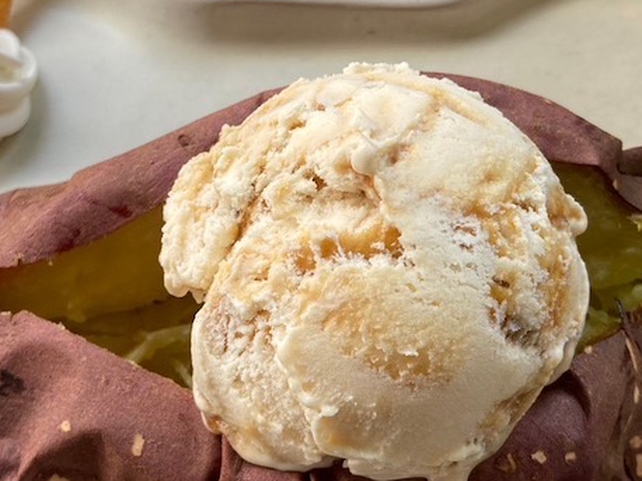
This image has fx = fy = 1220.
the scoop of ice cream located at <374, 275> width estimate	6.5cm
